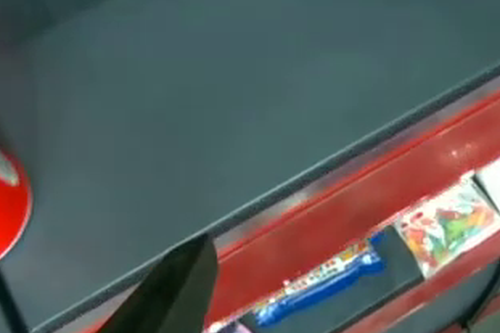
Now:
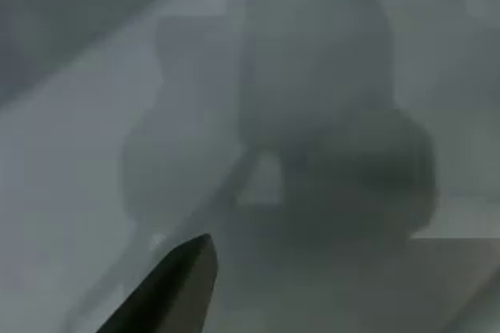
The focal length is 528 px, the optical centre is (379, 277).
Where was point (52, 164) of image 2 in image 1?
out of view
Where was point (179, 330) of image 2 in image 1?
on the gripper
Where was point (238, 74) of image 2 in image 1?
out of view
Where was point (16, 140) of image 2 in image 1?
out of view
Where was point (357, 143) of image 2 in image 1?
out of view
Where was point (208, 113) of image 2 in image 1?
out of view
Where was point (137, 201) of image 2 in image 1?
out of view
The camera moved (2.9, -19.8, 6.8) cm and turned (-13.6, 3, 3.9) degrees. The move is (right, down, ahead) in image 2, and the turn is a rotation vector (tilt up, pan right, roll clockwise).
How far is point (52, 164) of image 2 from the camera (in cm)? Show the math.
Match in image 1: out of view, so can't triangulate
Estimated depth ≈ 15.3 cm
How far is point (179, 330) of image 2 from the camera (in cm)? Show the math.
Match in image 1: it moves with the camera, so can't triangulate
Estimated depth ≈ 10.3 cm
